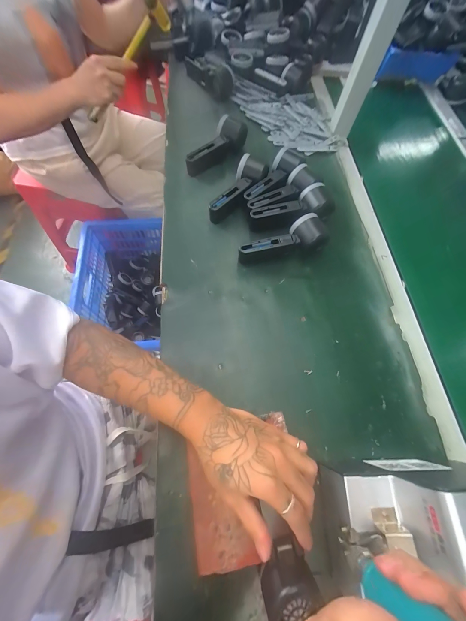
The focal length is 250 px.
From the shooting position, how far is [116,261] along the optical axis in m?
1.07

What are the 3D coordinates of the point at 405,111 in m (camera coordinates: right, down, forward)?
(0.616, -0.711, 0.886)

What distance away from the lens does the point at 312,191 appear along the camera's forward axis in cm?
47.9

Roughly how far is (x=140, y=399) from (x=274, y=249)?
0.32m

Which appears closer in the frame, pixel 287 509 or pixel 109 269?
pixel 287 509

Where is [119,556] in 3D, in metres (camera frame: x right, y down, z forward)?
(-0.186, 0.403, 0.407)

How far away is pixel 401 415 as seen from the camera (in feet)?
1.23

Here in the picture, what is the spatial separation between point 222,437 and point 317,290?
0.970 feet

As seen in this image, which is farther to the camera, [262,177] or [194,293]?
[262,177]

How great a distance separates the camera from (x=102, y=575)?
0.39 m

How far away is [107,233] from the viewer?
0.93 meters

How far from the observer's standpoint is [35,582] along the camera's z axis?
0.24m

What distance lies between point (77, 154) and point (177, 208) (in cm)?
41.2

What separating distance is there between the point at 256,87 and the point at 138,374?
2.598ft

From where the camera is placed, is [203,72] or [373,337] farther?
[203,72]

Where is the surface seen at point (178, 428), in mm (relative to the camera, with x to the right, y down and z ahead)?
(-61, 132, 278)

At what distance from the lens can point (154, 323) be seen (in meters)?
0.97

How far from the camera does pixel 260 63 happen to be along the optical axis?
2.309 ft

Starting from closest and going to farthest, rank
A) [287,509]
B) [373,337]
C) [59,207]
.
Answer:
[287,509]
[373,337]
[59,207]

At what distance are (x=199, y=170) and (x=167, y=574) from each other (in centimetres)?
68.6

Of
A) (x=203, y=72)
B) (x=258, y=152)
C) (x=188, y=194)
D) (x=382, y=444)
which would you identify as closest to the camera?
(x=382, y=444)

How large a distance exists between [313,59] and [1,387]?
102.4 centimetres

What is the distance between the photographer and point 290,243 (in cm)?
43.4
